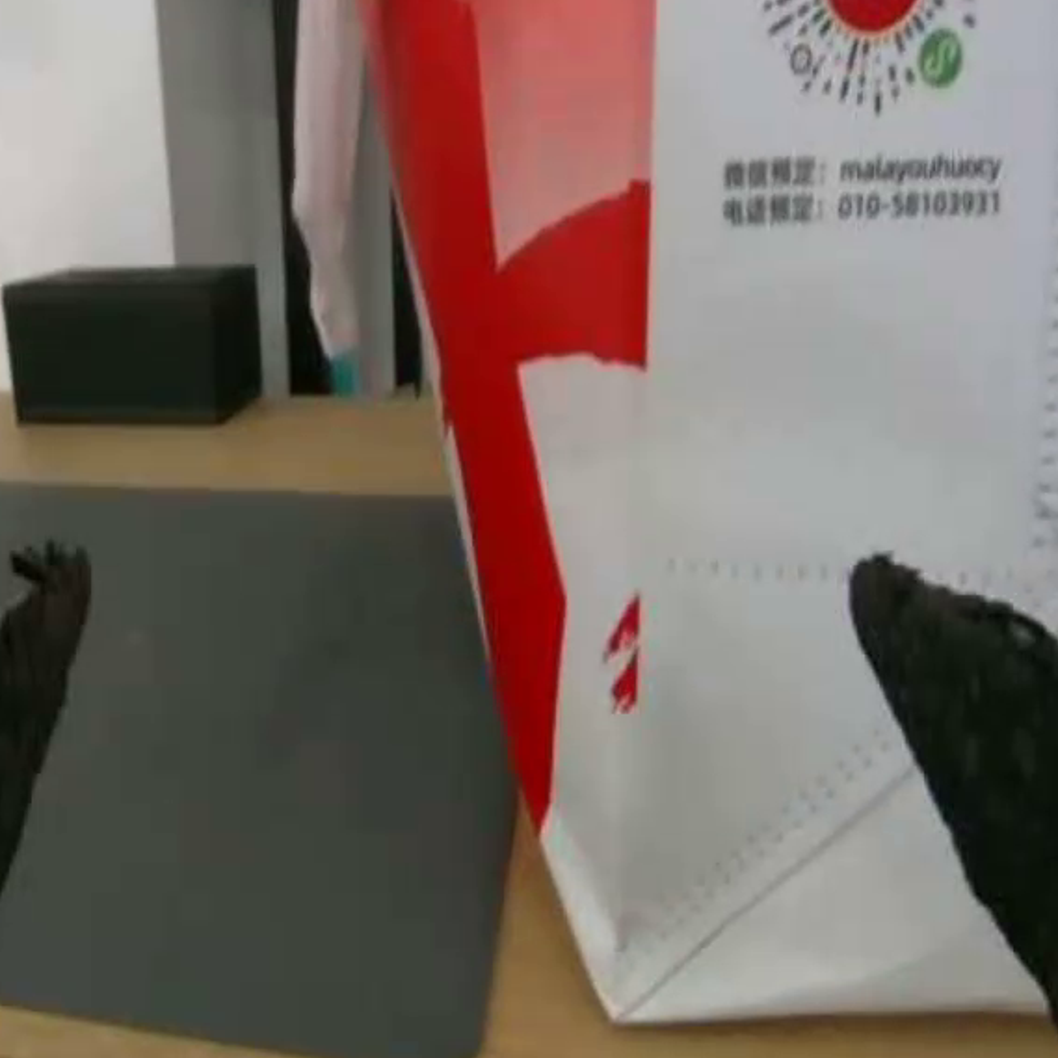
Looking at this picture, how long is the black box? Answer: 22.3cm
